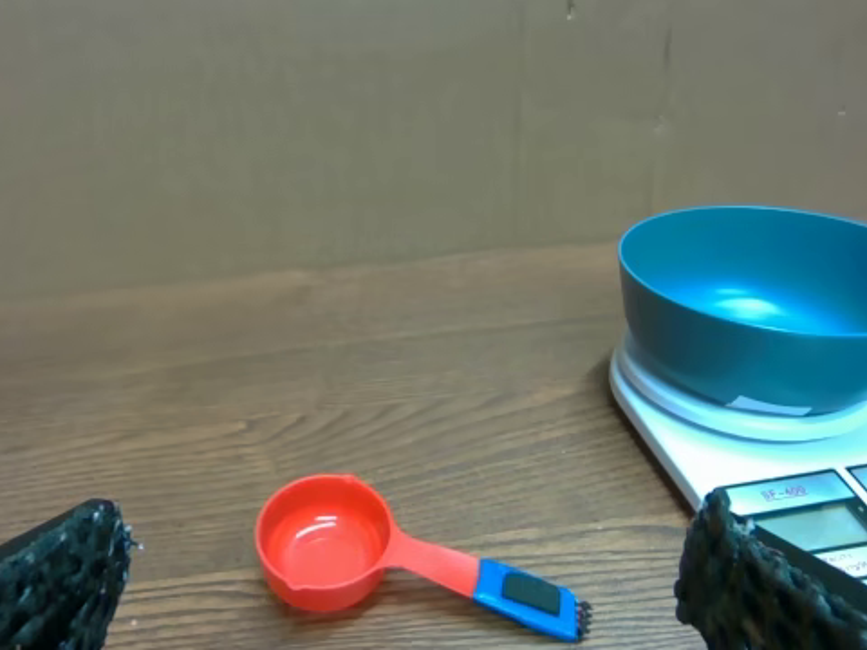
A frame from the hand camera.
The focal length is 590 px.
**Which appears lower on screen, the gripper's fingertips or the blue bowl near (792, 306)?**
the gripper's fingertips

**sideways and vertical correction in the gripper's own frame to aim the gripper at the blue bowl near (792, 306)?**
right by 10 inches and down by 3 inches

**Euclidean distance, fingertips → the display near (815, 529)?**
10 inches

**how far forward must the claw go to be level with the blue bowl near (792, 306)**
11 inches

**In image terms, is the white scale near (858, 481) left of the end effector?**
no

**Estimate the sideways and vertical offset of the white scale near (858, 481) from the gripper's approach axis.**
right by 9 inches and down by 5 inches

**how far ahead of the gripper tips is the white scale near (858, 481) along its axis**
6 inches

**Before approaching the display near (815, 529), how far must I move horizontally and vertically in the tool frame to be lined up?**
right by 7 inches and down by 5 inches

